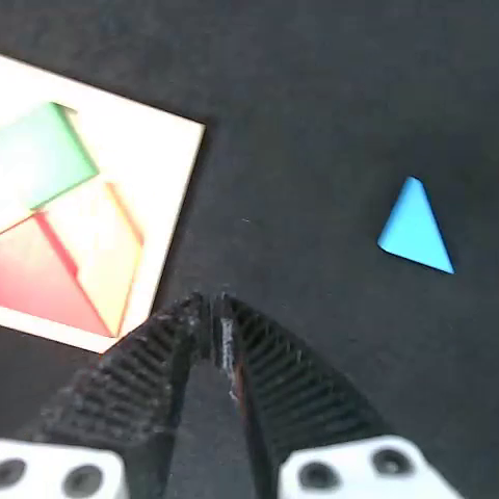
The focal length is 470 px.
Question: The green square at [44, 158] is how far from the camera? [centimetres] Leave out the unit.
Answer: 21.0

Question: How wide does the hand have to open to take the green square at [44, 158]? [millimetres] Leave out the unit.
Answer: 37

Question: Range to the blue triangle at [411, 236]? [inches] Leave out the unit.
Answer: 8.4

